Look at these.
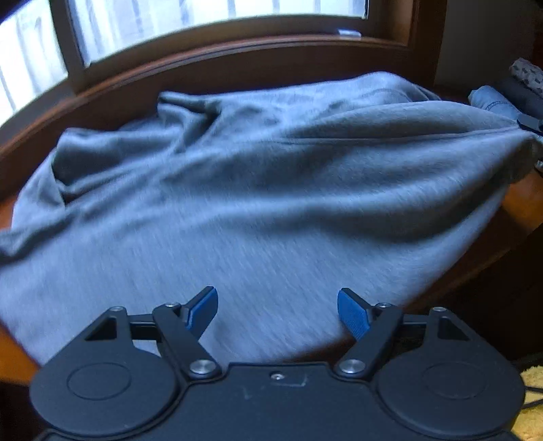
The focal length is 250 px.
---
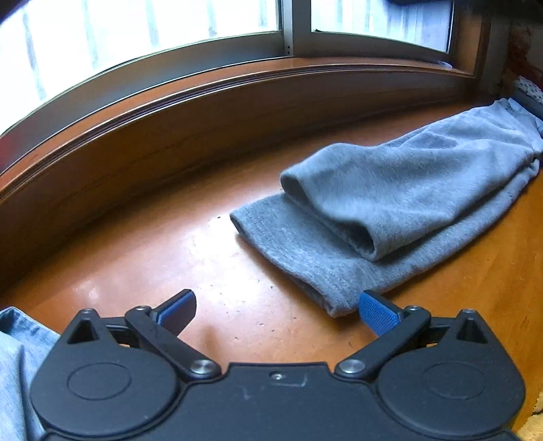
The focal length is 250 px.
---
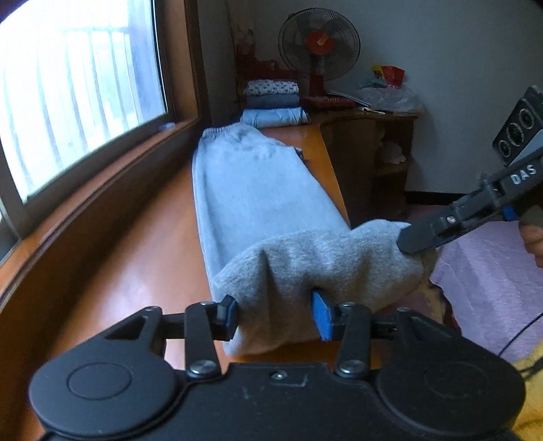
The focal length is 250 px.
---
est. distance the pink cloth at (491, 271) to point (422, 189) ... 1175 mm
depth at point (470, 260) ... 703 mm
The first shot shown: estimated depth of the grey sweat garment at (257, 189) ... 215 mm
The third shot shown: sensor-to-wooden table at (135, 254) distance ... 365 mm
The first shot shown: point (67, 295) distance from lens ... 165 mm
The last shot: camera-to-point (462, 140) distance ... 1376 mm
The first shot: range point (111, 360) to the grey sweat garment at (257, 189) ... 180 mm
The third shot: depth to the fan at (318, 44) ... 1012 mm
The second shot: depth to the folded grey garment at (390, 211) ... 169 mm
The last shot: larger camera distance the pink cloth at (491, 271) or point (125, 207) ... the pink cloth at (491, 271)
